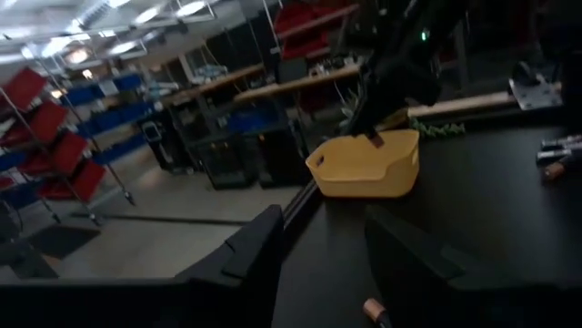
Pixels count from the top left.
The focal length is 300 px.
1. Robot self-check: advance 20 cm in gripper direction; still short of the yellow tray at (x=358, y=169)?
Yes
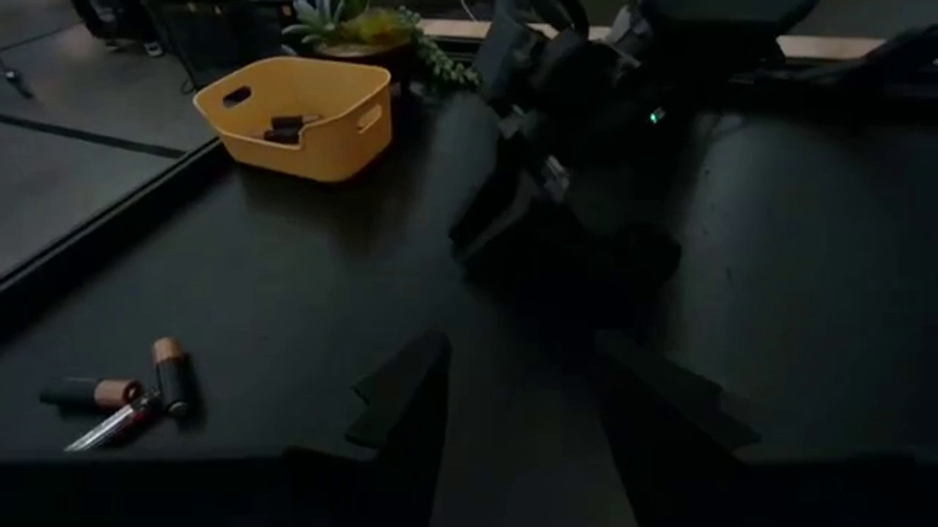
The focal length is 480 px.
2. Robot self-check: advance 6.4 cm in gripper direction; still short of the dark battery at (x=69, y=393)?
Yes
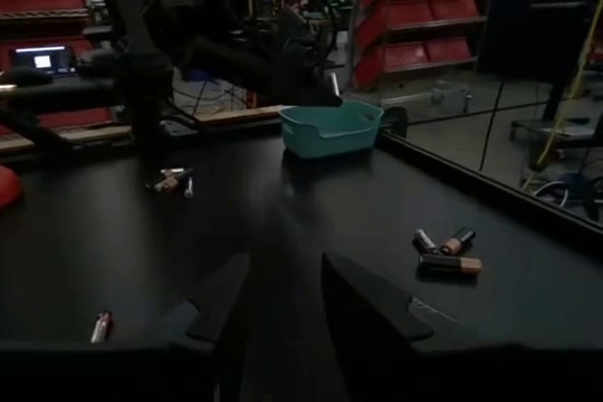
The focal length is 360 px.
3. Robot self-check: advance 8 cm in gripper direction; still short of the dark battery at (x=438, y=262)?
Yes
